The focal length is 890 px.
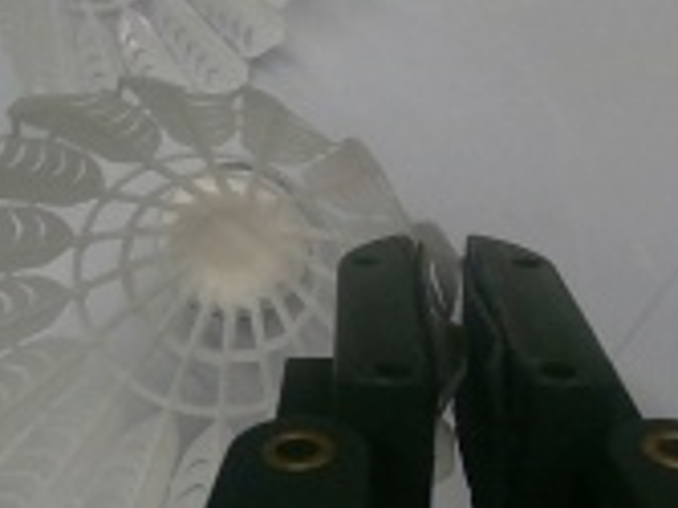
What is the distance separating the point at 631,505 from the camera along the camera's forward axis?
0.07 m

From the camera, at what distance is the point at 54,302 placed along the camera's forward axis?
0.16 metres

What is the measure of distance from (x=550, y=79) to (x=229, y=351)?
0.09 m

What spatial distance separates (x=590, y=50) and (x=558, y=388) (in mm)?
130

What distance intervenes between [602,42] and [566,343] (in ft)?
0.41

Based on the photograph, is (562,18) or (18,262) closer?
(18,262)

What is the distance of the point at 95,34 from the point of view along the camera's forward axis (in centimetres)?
19.4

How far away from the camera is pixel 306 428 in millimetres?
76

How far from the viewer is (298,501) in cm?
6.6

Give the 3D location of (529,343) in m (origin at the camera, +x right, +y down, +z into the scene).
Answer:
(0.018, 0.009, 0.084)

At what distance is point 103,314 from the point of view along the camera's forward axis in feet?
0.53

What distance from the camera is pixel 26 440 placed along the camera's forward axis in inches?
5.98

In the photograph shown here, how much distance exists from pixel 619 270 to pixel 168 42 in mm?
107

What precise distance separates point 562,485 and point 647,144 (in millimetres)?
118

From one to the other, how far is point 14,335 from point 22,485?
0.03 m

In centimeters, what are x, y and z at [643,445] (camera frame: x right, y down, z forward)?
(2.5, 1.6, 7.2)

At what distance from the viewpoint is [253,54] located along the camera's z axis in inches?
7.47

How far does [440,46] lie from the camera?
0.19 meters

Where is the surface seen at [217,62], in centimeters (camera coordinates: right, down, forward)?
(-2.6, -4.1, 19.2)

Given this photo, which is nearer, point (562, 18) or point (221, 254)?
point (221, 254)
